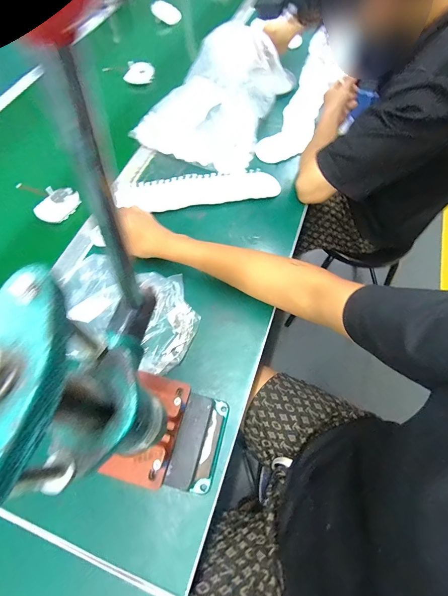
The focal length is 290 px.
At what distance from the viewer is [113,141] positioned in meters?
0.78

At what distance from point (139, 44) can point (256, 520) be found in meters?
1.51

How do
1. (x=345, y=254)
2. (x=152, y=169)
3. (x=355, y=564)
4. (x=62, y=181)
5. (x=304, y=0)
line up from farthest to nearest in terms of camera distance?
(x=345, y=254), (x=62, y=181), (x=152, y=169), (x=304, y=0), (x=355, y=564)

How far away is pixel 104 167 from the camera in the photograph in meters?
0.79

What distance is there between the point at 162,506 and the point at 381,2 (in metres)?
0.76

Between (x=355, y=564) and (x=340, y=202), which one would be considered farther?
(x=340, y=202)

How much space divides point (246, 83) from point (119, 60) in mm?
800

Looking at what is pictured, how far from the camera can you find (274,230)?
1.822 feet

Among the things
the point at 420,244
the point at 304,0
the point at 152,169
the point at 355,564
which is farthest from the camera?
the point at 420,244

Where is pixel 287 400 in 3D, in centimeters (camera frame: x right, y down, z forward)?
(12.4, 19.9, 56.9)

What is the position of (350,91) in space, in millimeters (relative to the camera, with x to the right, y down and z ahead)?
(276, -454, 642)

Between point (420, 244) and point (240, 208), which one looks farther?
point (420, 244)

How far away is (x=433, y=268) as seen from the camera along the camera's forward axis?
50.47 inches

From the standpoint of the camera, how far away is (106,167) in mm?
787

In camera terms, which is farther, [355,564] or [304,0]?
[304,0]

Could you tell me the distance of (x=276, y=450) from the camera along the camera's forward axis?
550 millimetres

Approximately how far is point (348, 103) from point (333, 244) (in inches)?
13.50

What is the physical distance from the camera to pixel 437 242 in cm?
127.1

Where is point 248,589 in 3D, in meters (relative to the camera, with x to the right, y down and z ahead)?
(0.037, 0.439, 0.440)

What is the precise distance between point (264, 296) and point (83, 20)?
3.754ft

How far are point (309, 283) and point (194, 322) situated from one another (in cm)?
18.3

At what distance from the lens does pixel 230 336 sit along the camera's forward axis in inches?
18.03

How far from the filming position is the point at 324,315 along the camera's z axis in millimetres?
365
